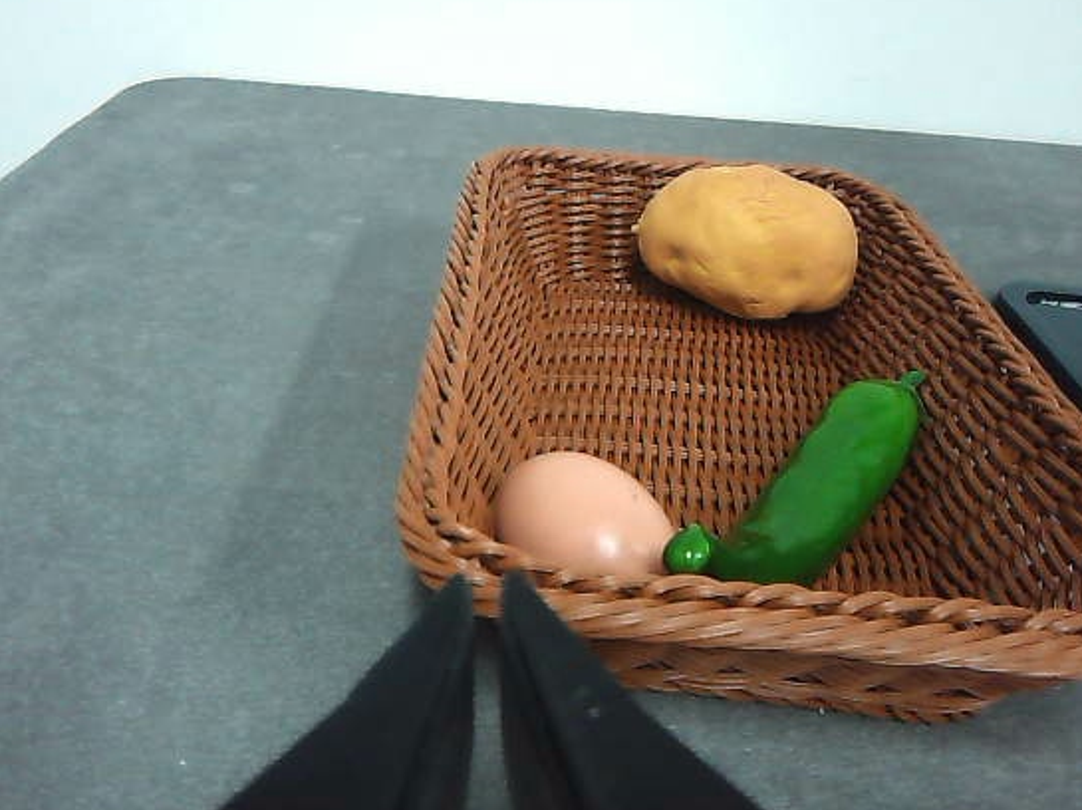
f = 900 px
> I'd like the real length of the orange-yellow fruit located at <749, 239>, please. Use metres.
0.092 m
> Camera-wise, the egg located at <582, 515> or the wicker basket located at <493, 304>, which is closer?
The egg
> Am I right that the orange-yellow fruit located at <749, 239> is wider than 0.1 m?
Nope
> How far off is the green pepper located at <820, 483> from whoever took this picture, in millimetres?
273 mm
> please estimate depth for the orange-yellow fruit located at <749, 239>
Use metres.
0.370 m
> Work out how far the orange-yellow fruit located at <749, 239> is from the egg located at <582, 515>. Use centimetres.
17.9 cm
